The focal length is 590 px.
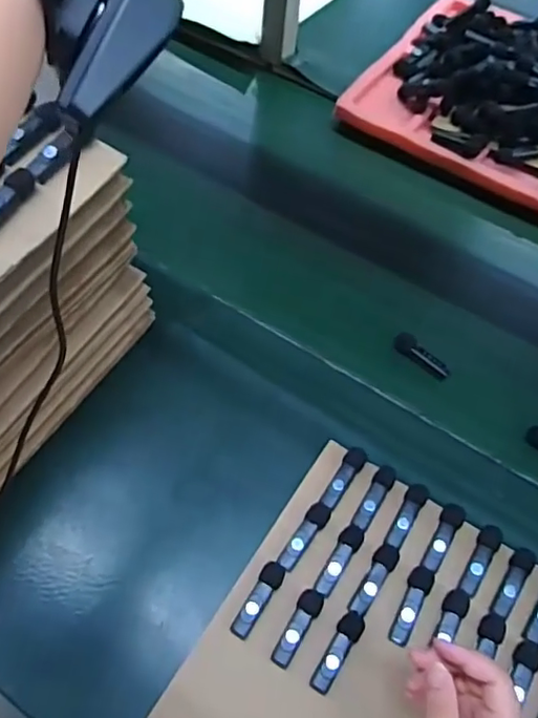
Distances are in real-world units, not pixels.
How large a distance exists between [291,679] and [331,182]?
702mm

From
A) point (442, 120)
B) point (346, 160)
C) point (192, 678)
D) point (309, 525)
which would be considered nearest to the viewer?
point (192, 678)

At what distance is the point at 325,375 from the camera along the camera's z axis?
2.060 ft

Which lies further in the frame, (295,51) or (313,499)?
(295,51)

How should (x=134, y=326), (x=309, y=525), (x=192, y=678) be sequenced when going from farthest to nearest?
(x=134, y=326) → (x=309, y=525) → (x=192, y=678)

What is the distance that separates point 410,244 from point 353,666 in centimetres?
62.8

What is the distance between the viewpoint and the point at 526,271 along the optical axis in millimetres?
843

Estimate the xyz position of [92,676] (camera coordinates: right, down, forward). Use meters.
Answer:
(-0.140, 0.251, 0.456)

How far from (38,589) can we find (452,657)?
0.33m

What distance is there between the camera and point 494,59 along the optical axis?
0.83 meters

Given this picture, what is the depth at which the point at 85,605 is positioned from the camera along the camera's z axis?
488 millimetres

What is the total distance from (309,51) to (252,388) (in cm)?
61.5

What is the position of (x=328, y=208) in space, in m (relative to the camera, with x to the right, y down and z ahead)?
(0.093, -0.235, 0.940)

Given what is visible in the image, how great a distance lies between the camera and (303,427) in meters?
0.60

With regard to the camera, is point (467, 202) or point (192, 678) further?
point (467, 202)

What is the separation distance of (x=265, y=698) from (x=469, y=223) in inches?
26.63

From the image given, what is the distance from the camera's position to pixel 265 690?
17.83 inches

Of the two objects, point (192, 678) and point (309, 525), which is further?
point (309, 525)

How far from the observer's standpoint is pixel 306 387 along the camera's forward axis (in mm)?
623

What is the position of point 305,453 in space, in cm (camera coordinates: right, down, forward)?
(3.6, 9.4, 58.2)

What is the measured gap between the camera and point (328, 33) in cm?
99.0

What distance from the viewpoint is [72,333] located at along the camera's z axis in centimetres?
51.9

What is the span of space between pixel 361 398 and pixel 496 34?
60.1 centimetres
